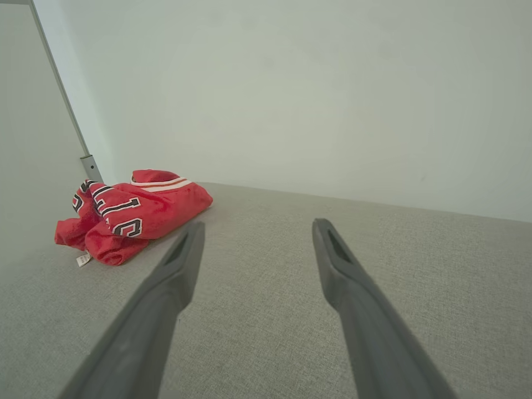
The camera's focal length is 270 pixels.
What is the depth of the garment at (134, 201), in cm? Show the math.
Real size ~ 18.0 cm
Edge pixels: (67, 245), (176, 175)
Size in pixels = sqrt((176 - 67)**2 + (245 - 175)**2) = 130 px
Distance from the camera = focal length * real size / size in pixels = 270 * 18.0 / 130 = 37.4 cm
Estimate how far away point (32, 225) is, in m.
0.948
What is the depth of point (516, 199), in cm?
46.2
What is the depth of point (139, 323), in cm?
6.5
